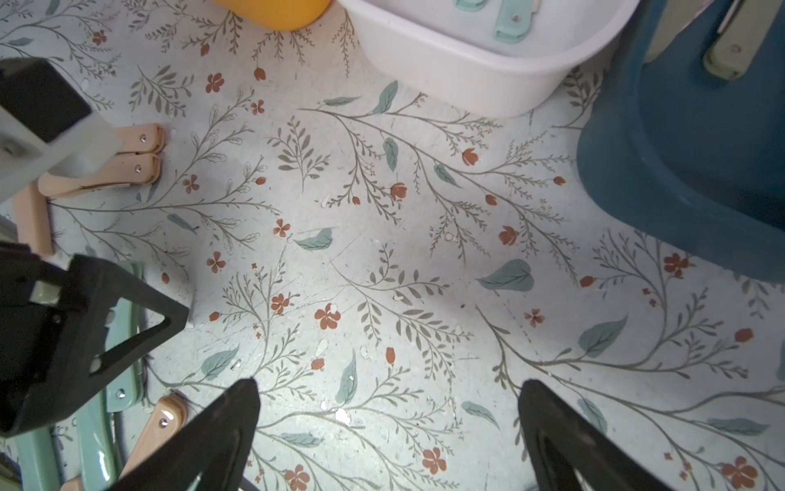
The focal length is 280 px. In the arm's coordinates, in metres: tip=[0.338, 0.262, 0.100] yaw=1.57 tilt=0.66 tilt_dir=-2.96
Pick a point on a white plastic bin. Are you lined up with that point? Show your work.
White plastic bin: pixel (429, 43)
Where the gripper would land, going straight down: (408, 349)
Error right in the picture ~ 0.016 m
Error up in the picture ~ 0.143 m
Picture right, in the arm's axes = (cos(yaw), sin(yaw)) = (cos(1.57), sin(1.57)) = (0.001, 1.000)
Picture up, in the arm's axes = (-sin(yaw), cos(yaw)) = (-1.000, 0.001)
Move = error right * picture right + error up * picture up = 0.016 * (0.001, 1.000) + 0.143 * (-1.000, 0.001) = (-0.143, 0.016) m
New position = tip + move = (0.338, 0.262) + (-0.143, 0.016) = (0.195, 0.278) m
Distance to move = sqrt((-0.143)**2 + 0.016**2) = 0.144 m
Lined up (within 0.02 m)? 0.144 >= 0.02, so no
